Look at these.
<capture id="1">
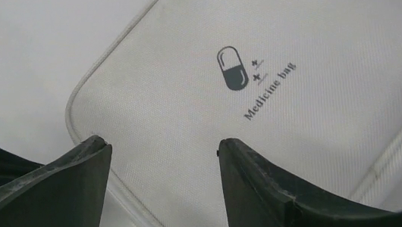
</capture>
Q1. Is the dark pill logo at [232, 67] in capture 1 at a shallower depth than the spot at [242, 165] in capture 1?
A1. no

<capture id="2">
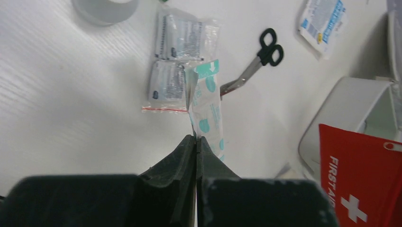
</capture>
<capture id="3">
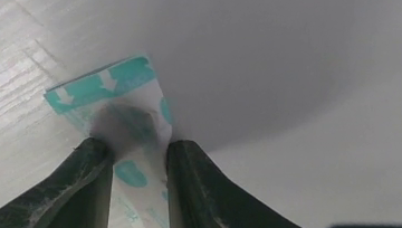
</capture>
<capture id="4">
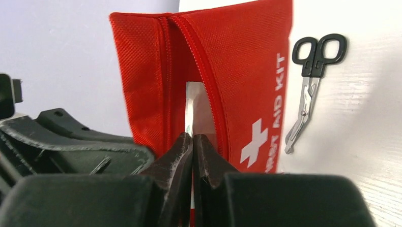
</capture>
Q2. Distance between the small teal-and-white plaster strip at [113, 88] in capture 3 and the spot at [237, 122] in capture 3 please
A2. Around 41 millimeters.

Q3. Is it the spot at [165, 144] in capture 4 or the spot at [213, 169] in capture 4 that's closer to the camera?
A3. Should be the spot at [213, 169] in capture 4.

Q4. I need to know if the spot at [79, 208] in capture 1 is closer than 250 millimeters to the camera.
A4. yes

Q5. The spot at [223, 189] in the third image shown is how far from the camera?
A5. It's roughly 99 millimeters from the lens.

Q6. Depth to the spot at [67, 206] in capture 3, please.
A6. 87 millimeters.

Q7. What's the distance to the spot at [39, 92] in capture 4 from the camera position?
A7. Depth: 490 millimeters.

